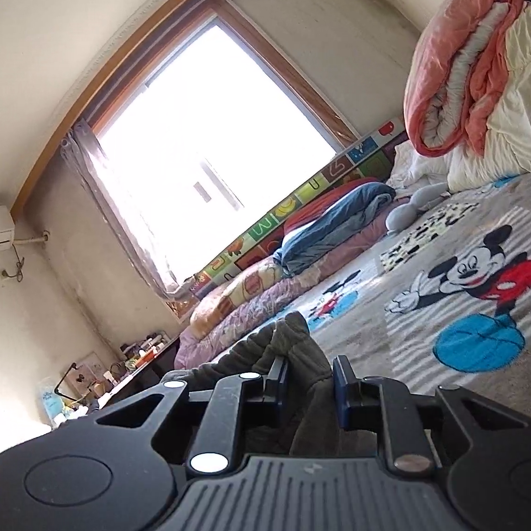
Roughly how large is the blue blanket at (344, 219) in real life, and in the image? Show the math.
Physical size ≈ 55.2 cm
Edges: (282, 266), (388, 186)
Size in pixels = √((388 − 282)² + (266 − 186)²) = 133 px
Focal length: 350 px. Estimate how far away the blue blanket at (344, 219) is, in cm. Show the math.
Distance from the camera = focal length × physical size / size in pixels = 350 × 55.2 / 133 = 145.3 cm
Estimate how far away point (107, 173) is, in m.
1.91
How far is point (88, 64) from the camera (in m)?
1.61
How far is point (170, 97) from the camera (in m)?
1.93
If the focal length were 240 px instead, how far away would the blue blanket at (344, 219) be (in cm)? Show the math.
Distance from the camera = focal length × physical size / size in pixels = 240 × 55.2 / 133 = 99.6 cm
